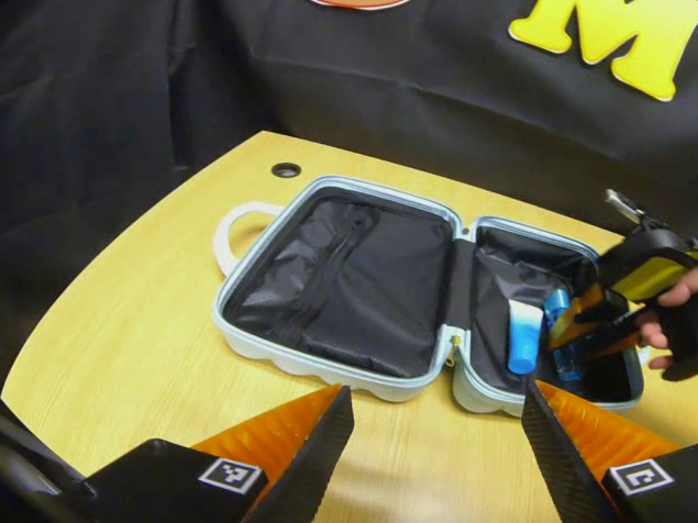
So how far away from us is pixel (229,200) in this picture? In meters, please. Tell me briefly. Its depth is about 0.520 metres.
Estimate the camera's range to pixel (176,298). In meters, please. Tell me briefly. Around 0.377 metres.
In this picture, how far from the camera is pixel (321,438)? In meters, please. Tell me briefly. It's about 0.108 metres away.
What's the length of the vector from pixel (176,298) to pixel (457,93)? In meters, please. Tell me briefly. Somewhere around 0.567 metres.
